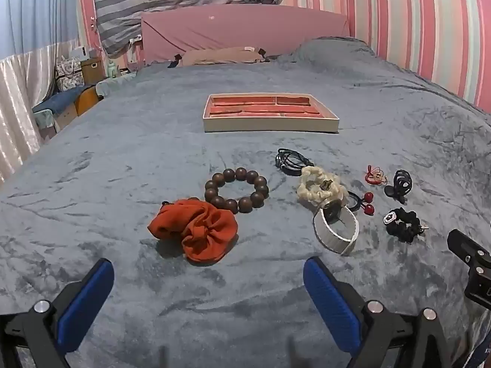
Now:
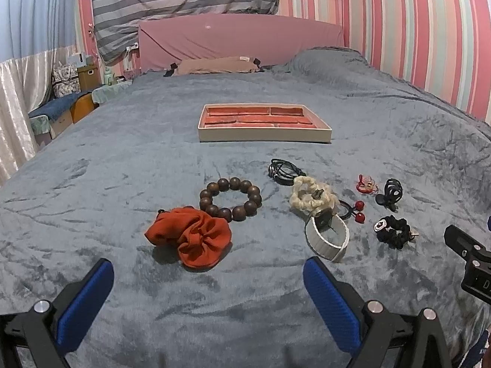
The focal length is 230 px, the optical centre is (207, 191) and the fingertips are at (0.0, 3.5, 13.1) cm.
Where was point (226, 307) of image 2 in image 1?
[231, 302]
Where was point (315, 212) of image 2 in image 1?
[323, 204]
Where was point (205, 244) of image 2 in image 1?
[211, 237]
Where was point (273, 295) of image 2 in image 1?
[280, 291]
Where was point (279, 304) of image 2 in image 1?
[286, 300]
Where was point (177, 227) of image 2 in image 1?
[181, 219]
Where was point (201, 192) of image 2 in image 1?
[207, 183]
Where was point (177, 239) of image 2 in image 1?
[181, 232]
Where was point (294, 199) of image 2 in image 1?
[302, 190]
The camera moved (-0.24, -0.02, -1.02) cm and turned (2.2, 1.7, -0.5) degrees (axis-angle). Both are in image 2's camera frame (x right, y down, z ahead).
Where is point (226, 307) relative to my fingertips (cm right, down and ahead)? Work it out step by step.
Same point in image 1: (231, 302)
Lens distortion: too large to triangulate
Depth ≈ 20.8 cm
Right of the camera ≈ 1.8 cm
Down from the camera ≈ 11.6 cm
From the fingertips = (right, down, depth) − fingertips = (1.8, 11.6, 20.8) − (0.0, 3.5, 13.1) = (1.8, 8.1, 7.7) cm
Between the fingers? no
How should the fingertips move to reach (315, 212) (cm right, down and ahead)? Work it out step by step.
Same point in image 1: (323, 204)
Lens distortion: too large to triangulate
Depth ≈ 27.3 cm
Right of the camera ≈ 13.8 cm
Down from the camera ≈ 2.8 cm
From the fingertips = (right, down, depth) − fingertips = (13.8, 2.8, 27.3) − (0.0, 3.5, 13.1) = (13.8, -0.7, 14.2) cm
Between the fingers? no
